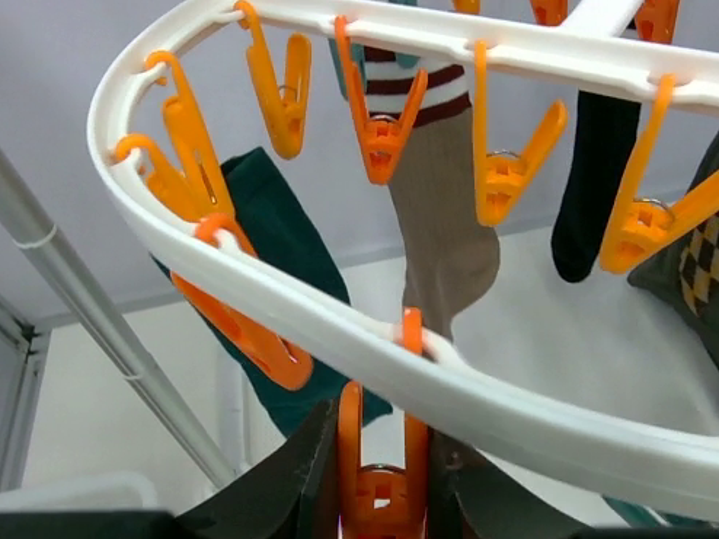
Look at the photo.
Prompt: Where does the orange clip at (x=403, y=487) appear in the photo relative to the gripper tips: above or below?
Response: Below

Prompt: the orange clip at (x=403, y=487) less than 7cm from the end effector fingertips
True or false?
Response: True

